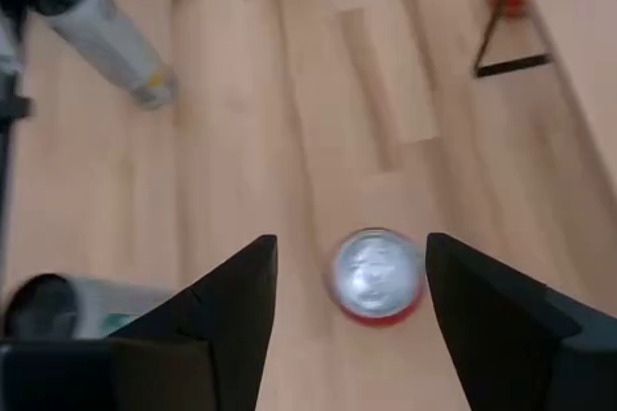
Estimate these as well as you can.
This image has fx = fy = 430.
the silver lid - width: 5.8cm
